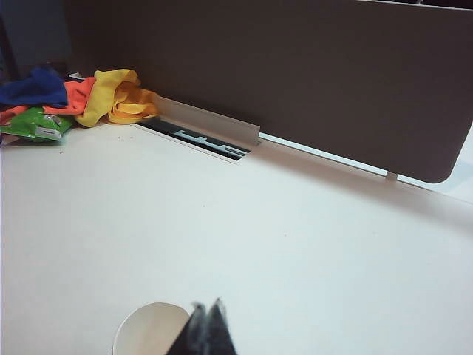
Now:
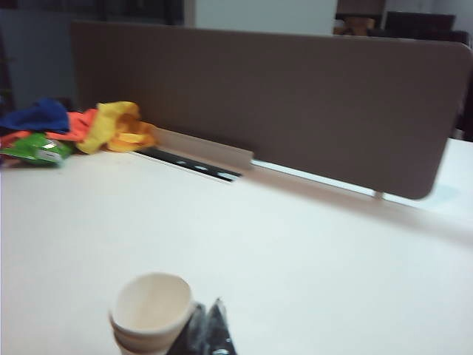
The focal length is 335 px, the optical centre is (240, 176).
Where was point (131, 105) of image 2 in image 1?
[129, 72]
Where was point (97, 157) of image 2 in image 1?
[98, 130]
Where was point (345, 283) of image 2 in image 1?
[355, 283]
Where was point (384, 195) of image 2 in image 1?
[398, 176]
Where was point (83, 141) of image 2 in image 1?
[82, 114]
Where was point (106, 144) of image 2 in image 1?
[106, 116]
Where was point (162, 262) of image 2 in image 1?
[167, 259]
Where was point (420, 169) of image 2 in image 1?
[440, 152]
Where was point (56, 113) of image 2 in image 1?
[52, 84]
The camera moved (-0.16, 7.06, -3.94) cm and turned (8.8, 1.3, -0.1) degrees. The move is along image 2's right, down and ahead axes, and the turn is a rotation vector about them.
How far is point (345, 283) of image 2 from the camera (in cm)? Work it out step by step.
Same point in image 1: (355, 283)
Lens distortion: small
Corrected for the turn = (355, 283) rotated by (-8.8, -1.3, 0.1) degrees = (353, 342)
Shift in y = 342 - 283 = 59 px
Pixels from centre = 342 - 176 = 166 px
Depth = (focal length * move down - pixels from centre * move ahead) / shift = (335 * 7.06 - 166 * (-3.94)) / 59 = (2365.1 - (-654.04)) / 59 = 3019.14 / 59 = 51.2 cm
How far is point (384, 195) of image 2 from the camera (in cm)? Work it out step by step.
Same point in image 1: (398, 176)
Lens distortion: small
Corrected for the turn = (398, 176) rotated by (-8.8, -1.3, 0.1) degrees = (391, 228)
Shift in y = 228 - 195 = 33 px
Pixels from centre = 228 - 176 = 52 px
Depth = (focal length * move down - pixels from centre * move ahead) / shift = (335 * 7.06 - 52 * (-3.94)) / 33 = (2365.1 - (-204.88)) / 33 = 2569.98 / 33 = 77.9 cm
